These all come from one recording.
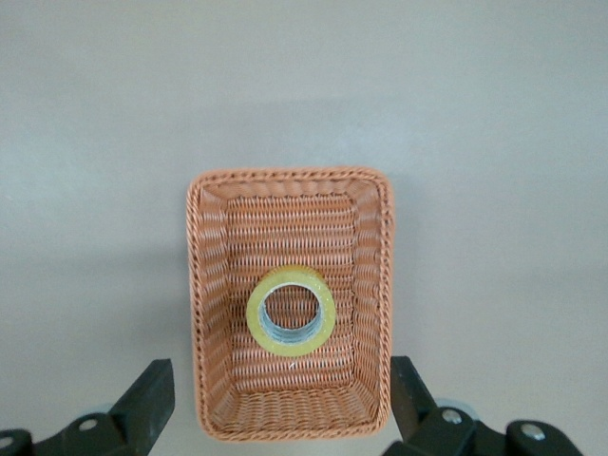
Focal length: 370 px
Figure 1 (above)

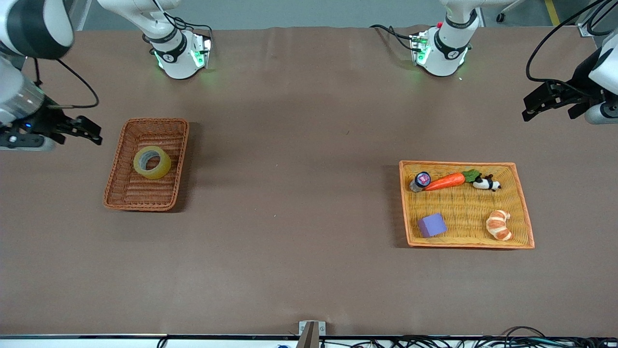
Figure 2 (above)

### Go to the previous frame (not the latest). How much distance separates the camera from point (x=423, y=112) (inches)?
Approximately 18.8 in

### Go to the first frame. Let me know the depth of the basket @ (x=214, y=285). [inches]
Approximately 18.4 in

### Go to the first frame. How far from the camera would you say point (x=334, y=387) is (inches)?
Approximately 20.1 in

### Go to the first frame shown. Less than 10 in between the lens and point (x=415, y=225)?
Nope

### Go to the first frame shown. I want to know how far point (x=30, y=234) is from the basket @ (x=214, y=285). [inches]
Approximately 10.0 in

